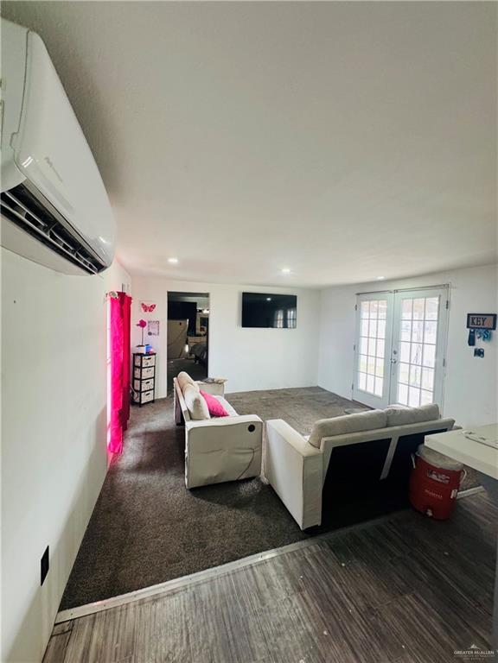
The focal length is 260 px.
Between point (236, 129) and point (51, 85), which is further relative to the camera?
point (236, 129)

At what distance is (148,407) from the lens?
14.9 feet

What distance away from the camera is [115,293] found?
2.78 metres

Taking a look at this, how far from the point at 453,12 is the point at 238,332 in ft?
16.8

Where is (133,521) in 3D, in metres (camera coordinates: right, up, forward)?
(-0.89, -1.48, 2.01)

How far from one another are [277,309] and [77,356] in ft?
14.8

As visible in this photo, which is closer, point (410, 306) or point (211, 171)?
point (211, 171)

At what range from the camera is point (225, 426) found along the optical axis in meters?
2.39

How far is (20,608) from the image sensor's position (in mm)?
1011

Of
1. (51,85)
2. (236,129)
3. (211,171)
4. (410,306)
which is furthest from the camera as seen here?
(410,306)

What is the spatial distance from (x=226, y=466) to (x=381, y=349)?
3565mm

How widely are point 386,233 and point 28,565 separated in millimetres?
2906

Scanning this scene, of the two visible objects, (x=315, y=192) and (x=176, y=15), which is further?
(x=315, y=192)

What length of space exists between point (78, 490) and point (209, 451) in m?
1.01

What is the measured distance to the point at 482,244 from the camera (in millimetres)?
2406

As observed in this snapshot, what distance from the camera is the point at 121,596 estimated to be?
1466 mm

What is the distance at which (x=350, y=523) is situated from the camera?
203 centimetres

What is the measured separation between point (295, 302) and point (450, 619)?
5063mm

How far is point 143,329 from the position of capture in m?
4.91

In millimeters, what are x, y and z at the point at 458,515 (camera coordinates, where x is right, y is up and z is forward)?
(1716, -1511, 2129)

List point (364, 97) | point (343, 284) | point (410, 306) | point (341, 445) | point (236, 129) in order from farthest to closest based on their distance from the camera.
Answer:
point (343, 284)
point (410, 306)
point (341, 445)
point (236, 129)
point (364, 97)

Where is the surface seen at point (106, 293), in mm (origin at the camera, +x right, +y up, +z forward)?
(-1432, 387, 2619)

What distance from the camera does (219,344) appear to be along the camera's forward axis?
5.47 metres
